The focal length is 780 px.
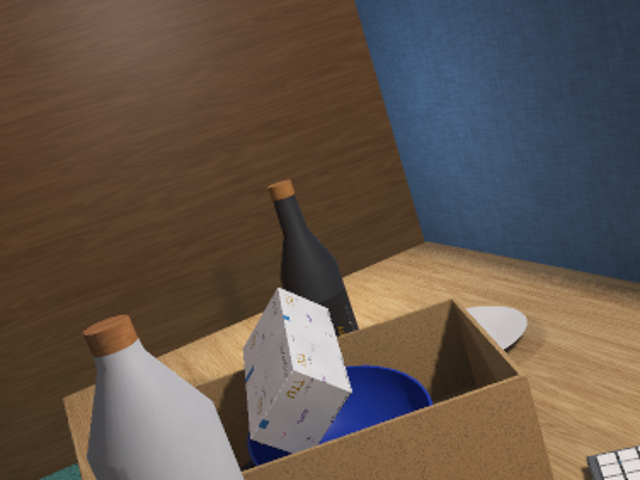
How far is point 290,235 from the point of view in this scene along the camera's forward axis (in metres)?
0.982

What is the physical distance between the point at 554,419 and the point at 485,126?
63.2 cm

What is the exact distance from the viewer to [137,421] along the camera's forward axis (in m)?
0.493

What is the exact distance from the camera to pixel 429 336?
93.0 cm

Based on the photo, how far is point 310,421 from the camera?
729mm

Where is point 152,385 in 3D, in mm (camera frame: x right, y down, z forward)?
(-107, 93, 504)

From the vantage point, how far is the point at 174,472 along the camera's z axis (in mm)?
492

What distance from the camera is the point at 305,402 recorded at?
28.34 inches

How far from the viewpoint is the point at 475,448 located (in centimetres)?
68.4

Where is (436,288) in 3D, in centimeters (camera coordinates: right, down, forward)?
(20.5, 8.6, 136.3)

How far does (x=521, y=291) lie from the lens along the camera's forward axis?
1.213 m

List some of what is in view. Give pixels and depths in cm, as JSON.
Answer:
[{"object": "box", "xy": [293, 373], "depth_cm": 70.6}]

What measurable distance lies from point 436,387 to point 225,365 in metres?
0.494

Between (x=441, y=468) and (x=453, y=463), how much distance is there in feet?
0.038
